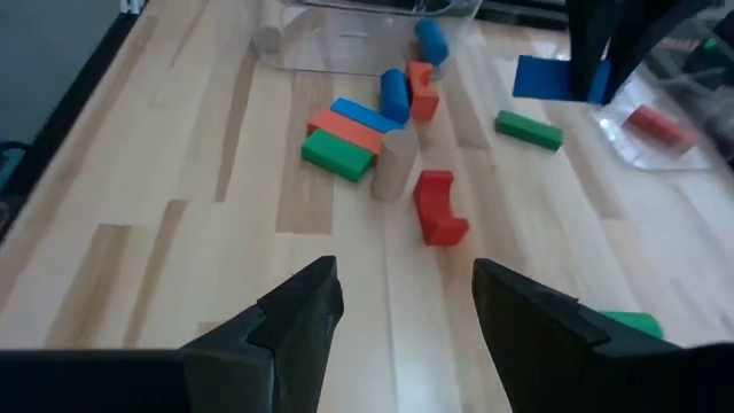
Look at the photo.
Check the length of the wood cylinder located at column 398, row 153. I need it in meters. 0.066
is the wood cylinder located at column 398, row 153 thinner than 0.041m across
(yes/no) yes
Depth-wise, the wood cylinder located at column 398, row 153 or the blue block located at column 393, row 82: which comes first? wood cylinder
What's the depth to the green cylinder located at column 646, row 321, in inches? 10.9
